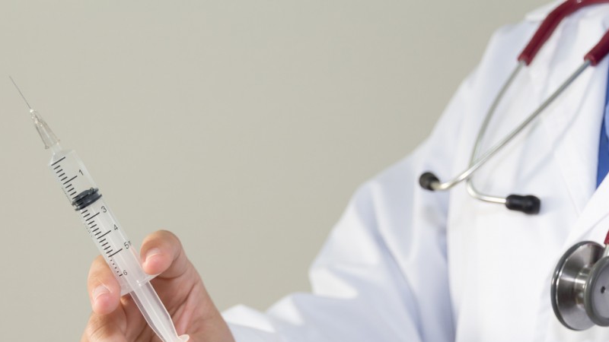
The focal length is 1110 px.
the syringe needle near (39, 125) measured width - 5 mm
depth of the syringe needle near (39, 125) - 531 mm
estimated depth of the syringe - 556 mm
the syringe needle near (39, 125) long side - 42 mm
